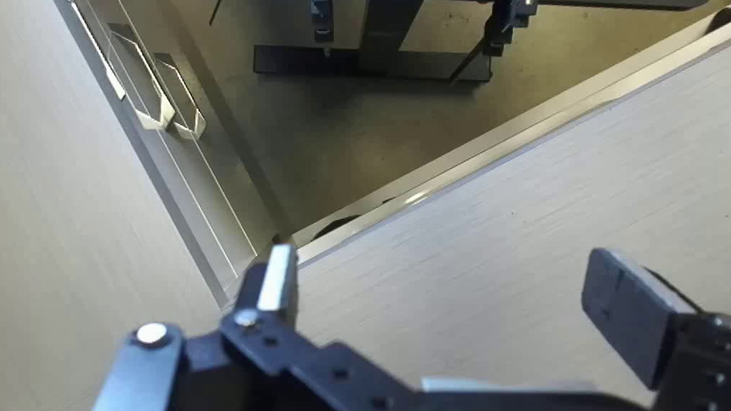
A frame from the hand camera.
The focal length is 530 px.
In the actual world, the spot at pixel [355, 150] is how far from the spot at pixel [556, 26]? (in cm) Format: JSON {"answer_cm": 68}
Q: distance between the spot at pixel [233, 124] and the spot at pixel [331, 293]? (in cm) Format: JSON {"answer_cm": 110}
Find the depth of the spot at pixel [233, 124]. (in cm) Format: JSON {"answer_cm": 153}
